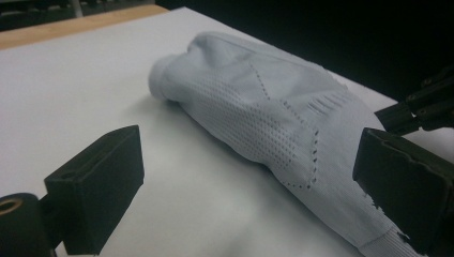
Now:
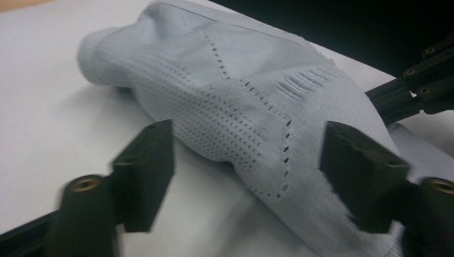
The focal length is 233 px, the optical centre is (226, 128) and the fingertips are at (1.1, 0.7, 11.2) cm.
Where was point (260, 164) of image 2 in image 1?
[295, 163]
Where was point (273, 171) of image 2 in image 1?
[304, 168]
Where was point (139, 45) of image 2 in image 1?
[198, 70]
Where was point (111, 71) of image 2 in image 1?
[177, 89]
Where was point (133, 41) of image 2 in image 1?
[191, 66]
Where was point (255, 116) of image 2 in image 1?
[290, 127]
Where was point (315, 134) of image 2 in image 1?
[336, 141]
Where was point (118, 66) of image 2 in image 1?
[183, 86]
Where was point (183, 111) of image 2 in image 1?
[233, 122]
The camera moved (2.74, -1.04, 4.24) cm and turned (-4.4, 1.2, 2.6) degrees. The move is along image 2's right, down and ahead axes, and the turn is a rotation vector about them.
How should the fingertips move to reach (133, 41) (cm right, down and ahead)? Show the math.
In image 1: (191, 66)
Lens distortion: small
With the camera's turn undone = (191, 66) rotated by (4.4, -1.2, -2.6) degrees = (182, 48)
Shift in x = 182 - 133 = 49 px
Pixels from centre = 182 - 226 = -44 px
Depth = (focal length * move right - pixels from centre * move ahead) / shift = (233 * 2.74 - (-44) * 4.24) / 49 = (638.42 - (-186.56)) / 49 = 824.98 / 49 = 16.8 cm
Right of the camera = (x - centre x) * depth / focal length = (133 - 226) * 16.8 / 233 = -6.7 cm
Down from the camera = (y - centre y) * depth / focal length = (41 - 128) * 16.8 / 233 = -6.3 cm
From the fingertips = (right, down, depth) - fingertips = (-6.7, -6.3, 16.8) - (1.1, 0.7, 11.2) = (-7.8, -7.0, 5.6) cm
Between the fingers? no
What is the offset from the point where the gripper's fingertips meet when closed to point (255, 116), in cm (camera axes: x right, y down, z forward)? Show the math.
In image 1: (290, 127)
Lens distortion: small
With the camera's turn undone = (290, 127) rotated by (4.4, -1.2, -2.6) degrees = (284, 106)
Shift in x = 284 - 255 = 29 px
Pixels from centre = 284 - 226 = 58 px
Depth = (focal length * move right - pixels from centre * move ahead) / shift = (233 * 2.74 - 58 * 4.24) / 29 = (638.42 - 245.92) / 29 = 392.5 / 29 = 13.5 cm
Right of the camera = (x - centre x) * depth / focal length = (255 - 226) * 13.5 / 233 = 1.7 cm
Down from the camera = (y - centre y) * depth / focal length = (116 - 128) * 13.5 / 233 = -0.7 cm
From the fingertips = (right, down, depth) - fingertips = (1.7, -0.7, 13.5) - (1.1, 0.7, 11.2) = (0.6, -1.4, 2.3) cm
Between the fingers? no
